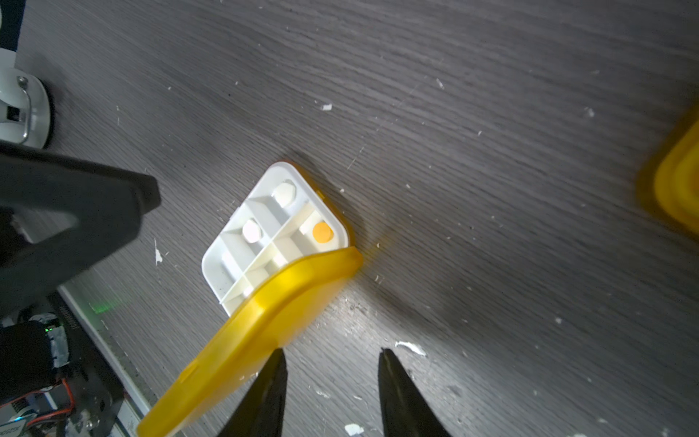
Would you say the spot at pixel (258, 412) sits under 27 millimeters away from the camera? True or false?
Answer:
false
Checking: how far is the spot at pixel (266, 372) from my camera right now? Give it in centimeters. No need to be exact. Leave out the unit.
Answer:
8
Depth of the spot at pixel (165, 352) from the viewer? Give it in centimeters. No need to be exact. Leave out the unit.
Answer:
20
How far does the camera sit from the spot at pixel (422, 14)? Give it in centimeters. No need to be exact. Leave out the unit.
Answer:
12
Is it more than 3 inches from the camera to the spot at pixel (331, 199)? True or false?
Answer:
true
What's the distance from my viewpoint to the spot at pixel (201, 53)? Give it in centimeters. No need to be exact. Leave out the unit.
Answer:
18
